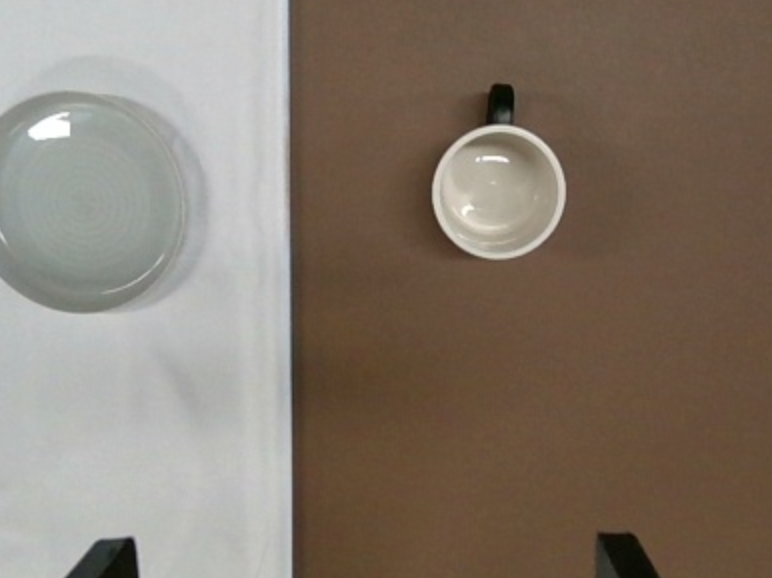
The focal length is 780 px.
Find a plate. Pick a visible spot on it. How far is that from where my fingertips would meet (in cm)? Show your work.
Where the fingertips would meet: pixel (368, 548), depth ≈ 16.4 cm
Plate: pixel (75, 183), depth ≈ 64.5 cm
Ahead = object depth − fingertip depth = 64.5 − 16.4 = 48.1 cm
Right of the fingertips ≈ -27.7 cm
Down from the fingertips ≈ -13.0 cm
Straight-line distance = √(ahead² + right² + down²) = √(48.1² + (-27.7)² + (-13.0)²) = 57.0 cm
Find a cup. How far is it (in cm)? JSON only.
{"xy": [501, 179], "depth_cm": 63.4}
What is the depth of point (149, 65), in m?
0.631
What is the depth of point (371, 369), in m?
0.666
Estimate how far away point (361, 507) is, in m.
0.687
